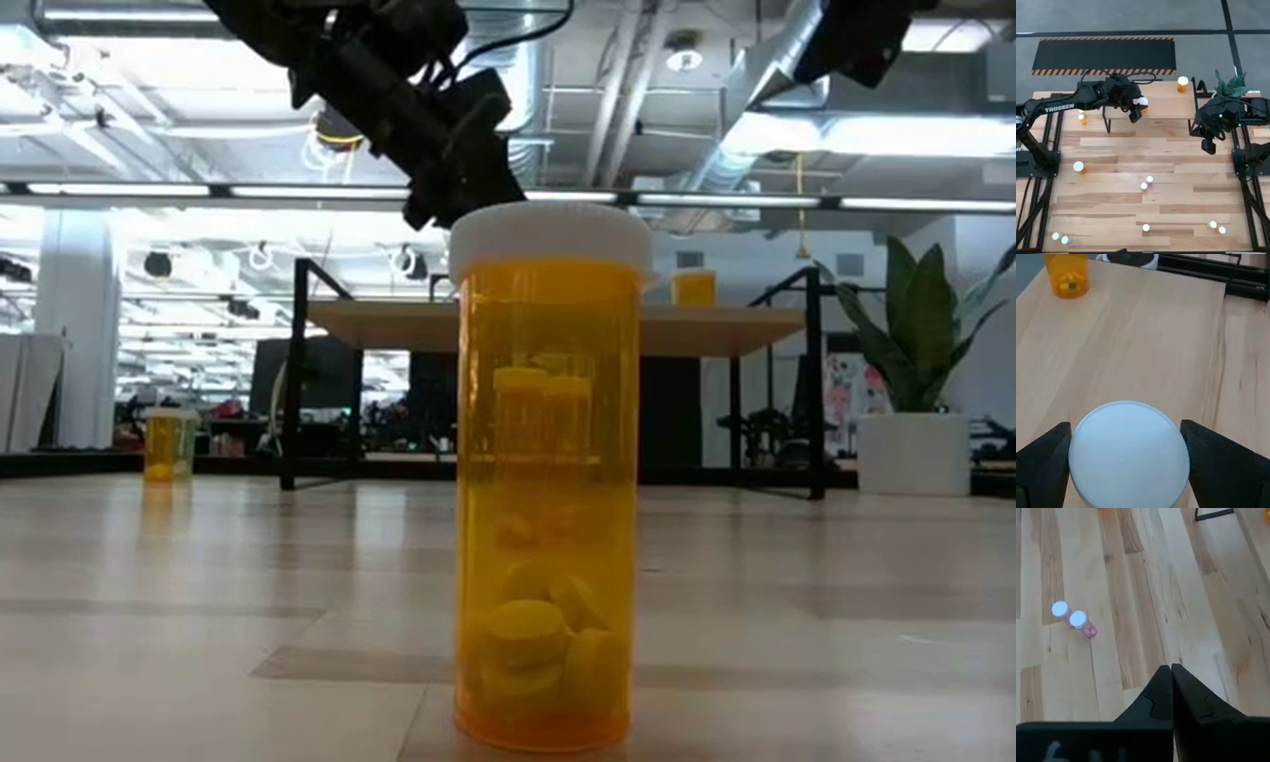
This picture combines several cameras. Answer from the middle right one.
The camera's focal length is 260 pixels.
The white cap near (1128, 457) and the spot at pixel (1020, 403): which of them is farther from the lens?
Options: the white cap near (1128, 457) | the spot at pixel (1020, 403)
the spot at pixel (1020, 403)
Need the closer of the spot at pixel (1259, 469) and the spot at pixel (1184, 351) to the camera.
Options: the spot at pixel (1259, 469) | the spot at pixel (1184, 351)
the spot at pixel (1259, 469)
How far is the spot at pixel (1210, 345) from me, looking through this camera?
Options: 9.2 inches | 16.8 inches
9.2 inches
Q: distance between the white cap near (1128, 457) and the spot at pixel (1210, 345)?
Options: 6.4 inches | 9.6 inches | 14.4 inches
6.4 inches
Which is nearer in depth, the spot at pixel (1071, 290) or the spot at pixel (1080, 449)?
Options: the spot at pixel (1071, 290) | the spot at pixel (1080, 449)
the spot at pixel (1080, 449)
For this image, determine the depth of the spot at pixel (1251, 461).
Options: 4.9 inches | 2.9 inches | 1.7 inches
2.9 inches
